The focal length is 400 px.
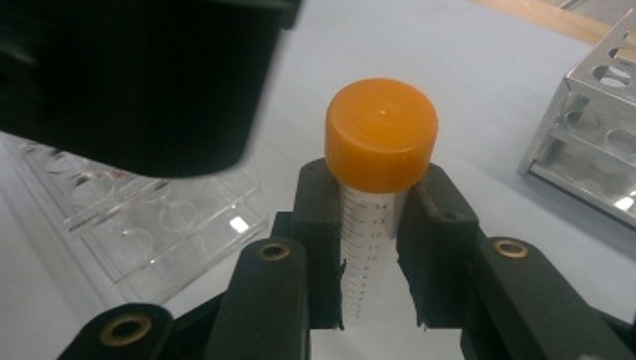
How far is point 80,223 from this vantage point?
143 millimetres

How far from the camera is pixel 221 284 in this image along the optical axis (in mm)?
203

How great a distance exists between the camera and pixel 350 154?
0.219ft

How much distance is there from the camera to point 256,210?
0.766 ft

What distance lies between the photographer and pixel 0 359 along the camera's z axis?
0.601 ft

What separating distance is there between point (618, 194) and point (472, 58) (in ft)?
0.57

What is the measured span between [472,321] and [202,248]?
170mm

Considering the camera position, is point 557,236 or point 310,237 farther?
point 557,236

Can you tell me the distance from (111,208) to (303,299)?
11.4 centimetres

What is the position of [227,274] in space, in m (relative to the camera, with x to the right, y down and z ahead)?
(-0.047, 0.049, 0.207)

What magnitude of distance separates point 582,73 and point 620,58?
0.03m

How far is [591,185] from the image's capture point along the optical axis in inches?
8.59

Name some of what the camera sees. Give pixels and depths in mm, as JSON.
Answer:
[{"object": "tube", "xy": [366, 250], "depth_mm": 96}, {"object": "orange cap", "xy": [379, 134], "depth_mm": 66}]

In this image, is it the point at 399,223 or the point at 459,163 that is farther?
the point at 459,163

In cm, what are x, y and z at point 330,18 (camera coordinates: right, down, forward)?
(1.3, -15.6, 38.7)

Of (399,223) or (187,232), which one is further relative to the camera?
(187,232)

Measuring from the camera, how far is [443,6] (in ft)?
1.31

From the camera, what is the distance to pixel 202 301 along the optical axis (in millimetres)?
197
